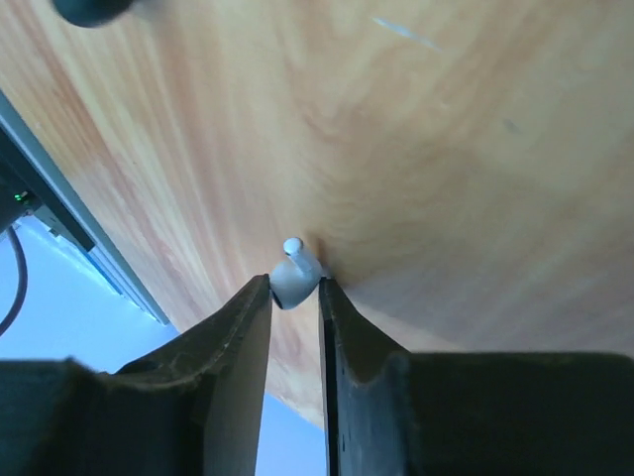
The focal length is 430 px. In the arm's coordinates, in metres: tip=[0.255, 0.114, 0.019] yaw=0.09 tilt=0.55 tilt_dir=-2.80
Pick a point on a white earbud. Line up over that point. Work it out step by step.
White earbud: pixel (293, 276)
Where the gripper would land: (293, 286)
Error right in the image: about 0.001 m
Error up in the image: about 0.010 m
Image right, in the arm's axes = (cos(yaw), sin(yaw)) = (cos(0.09), sin(0.09)) = (0.996, 0.090)
Image up, in the arm's axes = (-sin(yaw), cos(yaw)) = (-0.090, 0.996)
Move = error right * image right + error up * image up = 0.001 * (0.996, 0.090) + 0.010 * (-0.090, 0.996) = (0.000, 0.010) m
New position = tip + move = (0.255, 0.114) + (0.000, 0.010) = (0.255, 0.124) m
Distance to move = sqrt(0.000^2 + 0.010^2) = 0.010 m
Lined up to begin with (within 0.02 m)? 0.010 < 0.02, so yes
